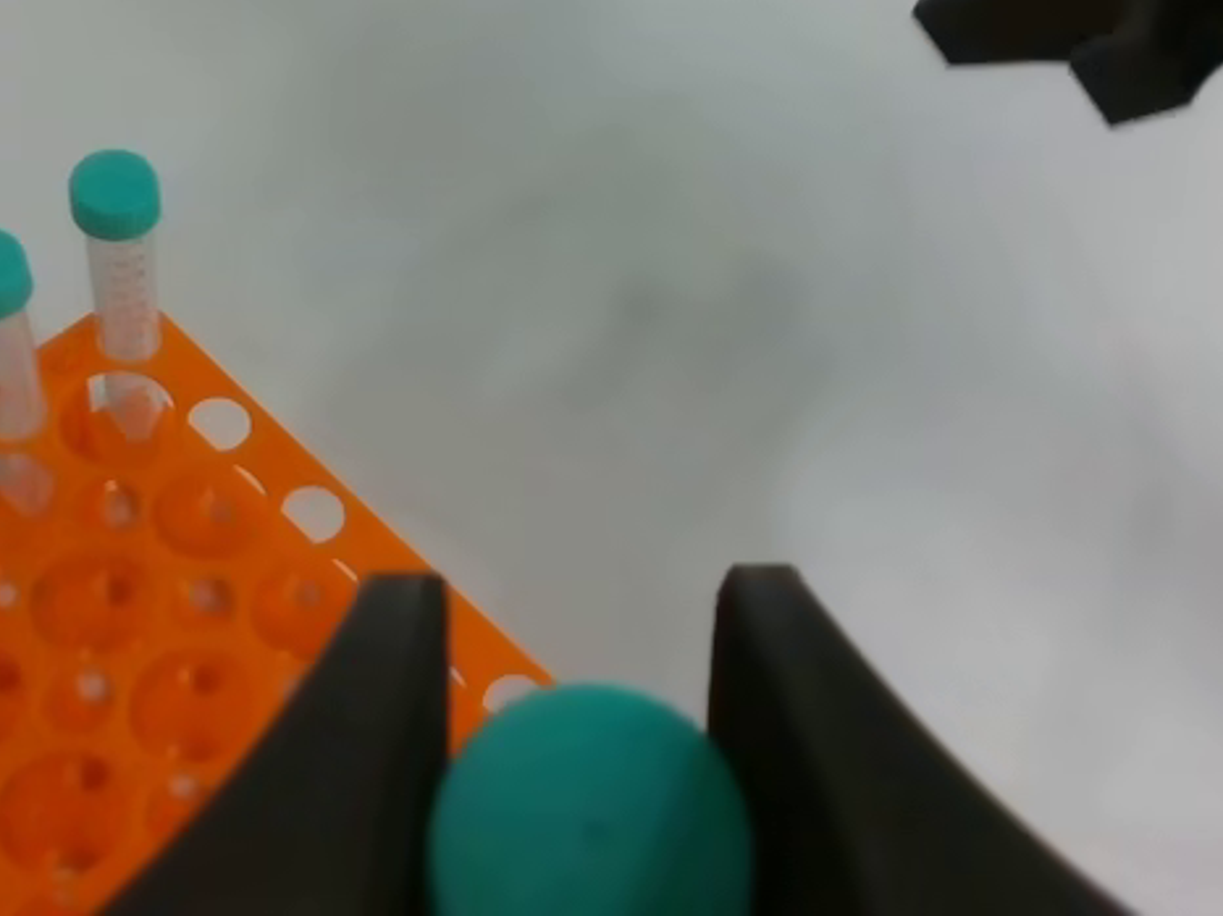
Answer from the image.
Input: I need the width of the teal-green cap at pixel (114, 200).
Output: 1.9 cm, roughly.
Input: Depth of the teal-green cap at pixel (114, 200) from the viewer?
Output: Roughly 36.0 cm from the viewpoint.
